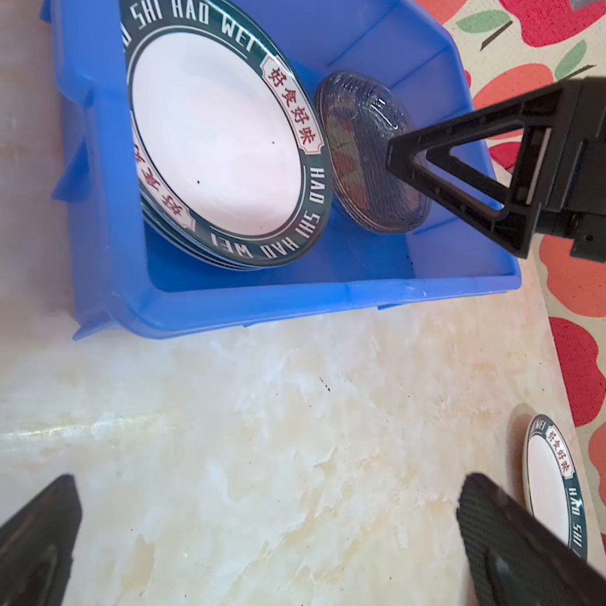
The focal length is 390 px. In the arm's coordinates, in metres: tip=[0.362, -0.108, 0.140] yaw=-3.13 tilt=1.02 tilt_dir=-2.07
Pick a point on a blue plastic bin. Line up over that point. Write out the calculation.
Blue plastic bin: at (340, 19)
Spot straight below the gripper: (99, 466)
Offset right in the image ≈ 0.129 m
Offset up in the image ≈ 0.317 m
Image right, in the arm's axes = (cos(yaw), sin(yaw)) = (cos(-3.13), sin(-3.13)) = (-1.000, -0.012)
Image up, in the arm's axes = (-sin(yaw), cos(yaw)) = (0.012, -1.000)
Move = offset right · image right + offset up · image up = 0.129 · (-1.000, -0.012) + 0.317 · (0.012, -1.000) = (-0.125, -0.319) m
Target = tip + move = (0.362, -0.108) + (-0.125, -0.319) = (0.237, -0.427) m
Distance to move = √((-0.125)² + (-0.319)²) = 0.343 m
Already lined up (within 0.02 m)? 0.343 ≥ 0.02, so no
